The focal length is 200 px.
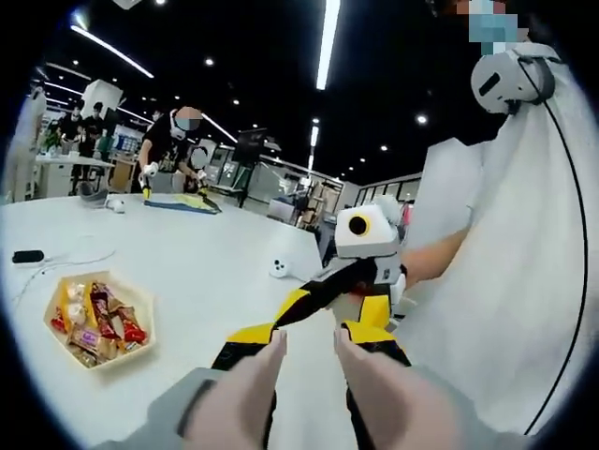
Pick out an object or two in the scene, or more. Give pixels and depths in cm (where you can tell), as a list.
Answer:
- shallow hexagonal tray (58,339)
- open white counter (215,272): 47.9 cm
- cable (28,256)

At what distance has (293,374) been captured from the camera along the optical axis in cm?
24.7

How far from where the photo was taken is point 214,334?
0.890 feet

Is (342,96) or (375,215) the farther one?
(342,96)

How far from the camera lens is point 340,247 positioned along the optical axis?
0.245 meters

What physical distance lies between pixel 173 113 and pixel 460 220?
9.346ft

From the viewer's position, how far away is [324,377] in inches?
10.11

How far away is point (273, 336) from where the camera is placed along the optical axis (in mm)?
91

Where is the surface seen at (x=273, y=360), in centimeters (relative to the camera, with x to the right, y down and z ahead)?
(-1.5, 5.9, 7.6)

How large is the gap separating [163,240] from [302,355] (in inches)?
20.73

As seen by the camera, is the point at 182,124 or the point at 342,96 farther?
the point at 342,96

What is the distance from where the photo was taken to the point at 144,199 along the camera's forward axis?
2.735 ft

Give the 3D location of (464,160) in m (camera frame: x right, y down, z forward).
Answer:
(1.961, -0.864, 1.747)

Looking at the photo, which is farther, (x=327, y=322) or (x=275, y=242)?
(x=275, y=242)

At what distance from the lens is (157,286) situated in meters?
0.310

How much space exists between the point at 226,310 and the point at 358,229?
0.298m

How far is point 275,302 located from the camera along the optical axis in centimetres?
45.1

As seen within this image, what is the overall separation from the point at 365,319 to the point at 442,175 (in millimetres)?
2814
